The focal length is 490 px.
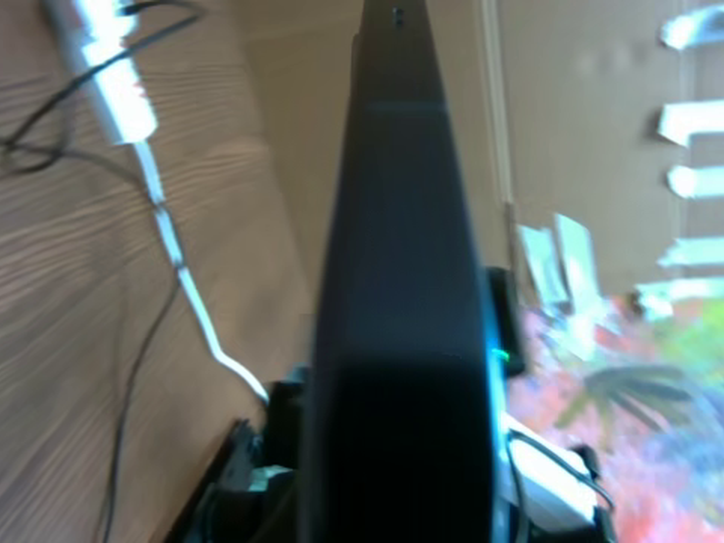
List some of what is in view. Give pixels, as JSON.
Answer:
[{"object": "phone", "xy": [401, 302]}]

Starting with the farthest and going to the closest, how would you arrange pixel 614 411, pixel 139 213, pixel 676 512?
1. pixel 676 512
2. pixel 614 411
3. pixel 139 213

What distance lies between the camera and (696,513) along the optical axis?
3.755ft

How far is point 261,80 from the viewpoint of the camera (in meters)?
0.903

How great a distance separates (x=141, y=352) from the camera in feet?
1.786

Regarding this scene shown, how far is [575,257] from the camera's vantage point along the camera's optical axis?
947mm

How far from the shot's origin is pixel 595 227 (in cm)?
91.9

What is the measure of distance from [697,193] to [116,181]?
3.070 ft

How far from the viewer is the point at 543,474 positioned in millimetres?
414

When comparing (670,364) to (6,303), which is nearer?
(6,303)

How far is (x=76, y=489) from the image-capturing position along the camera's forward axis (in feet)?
1.452

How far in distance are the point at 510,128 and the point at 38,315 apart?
77.1 cm

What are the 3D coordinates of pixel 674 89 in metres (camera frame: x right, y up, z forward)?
(0.533, 0.310, 0.823)

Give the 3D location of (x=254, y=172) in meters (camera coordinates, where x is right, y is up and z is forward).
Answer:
(-0.191, 0.175, 0.870)

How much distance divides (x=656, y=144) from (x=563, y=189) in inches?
6.75

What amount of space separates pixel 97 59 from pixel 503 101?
25.30 inches

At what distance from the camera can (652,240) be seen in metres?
0.912

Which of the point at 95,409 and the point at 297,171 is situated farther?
the point at 297,171
